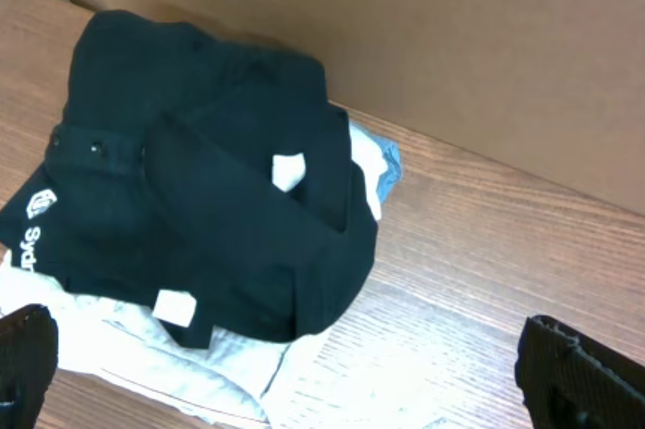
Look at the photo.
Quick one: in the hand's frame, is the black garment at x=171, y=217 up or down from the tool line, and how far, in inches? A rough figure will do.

4 down

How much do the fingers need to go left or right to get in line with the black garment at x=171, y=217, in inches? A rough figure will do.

3 to the left

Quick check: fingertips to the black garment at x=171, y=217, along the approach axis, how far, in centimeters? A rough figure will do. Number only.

20

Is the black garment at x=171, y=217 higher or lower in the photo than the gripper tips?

higher

